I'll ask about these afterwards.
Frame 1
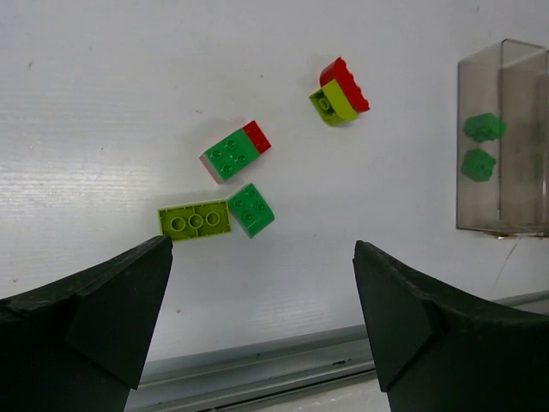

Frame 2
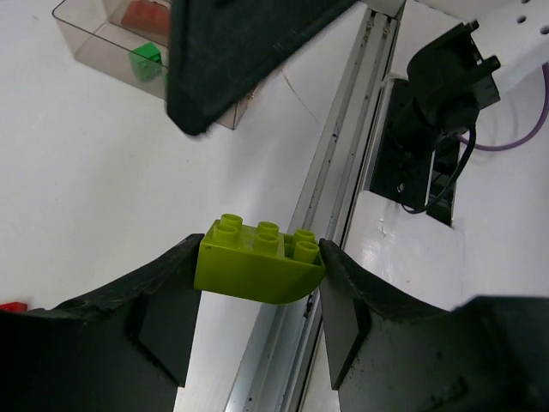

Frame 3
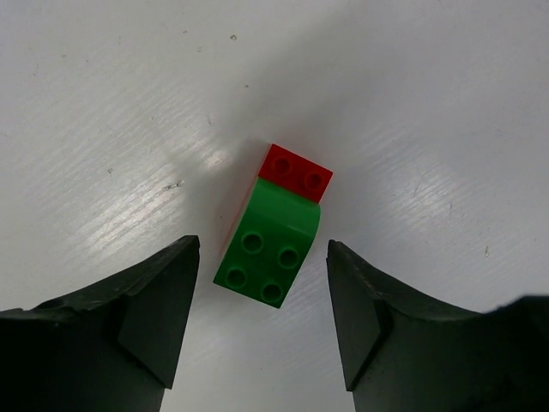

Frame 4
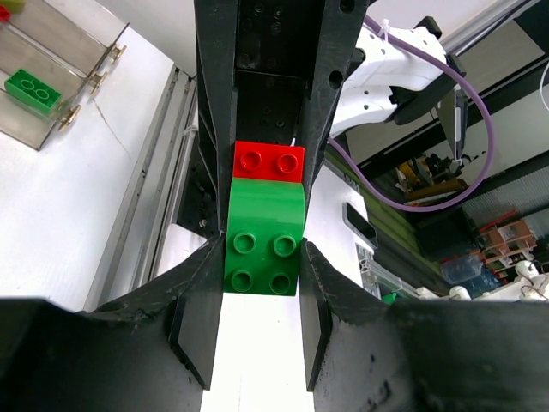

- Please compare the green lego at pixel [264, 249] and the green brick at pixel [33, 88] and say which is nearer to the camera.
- The green lego
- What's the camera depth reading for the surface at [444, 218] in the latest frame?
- 431.2 centimeters
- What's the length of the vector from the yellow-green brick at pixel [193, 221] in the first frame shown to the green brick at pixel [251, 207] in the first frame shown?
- 5.7 centimeters
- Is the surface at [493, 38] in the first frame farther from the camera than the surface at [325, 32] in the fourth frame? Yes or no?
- Yes
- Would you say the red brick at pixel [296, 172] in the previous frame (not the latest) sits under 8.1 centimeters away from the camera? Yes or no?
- No
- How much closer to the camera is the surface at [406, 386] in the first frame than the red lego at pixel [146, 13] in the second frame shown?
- 34.3 centimeters
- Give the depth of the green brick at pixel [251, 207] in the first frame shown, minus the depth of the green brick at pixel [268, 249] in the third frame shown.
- 18.9 centimeters
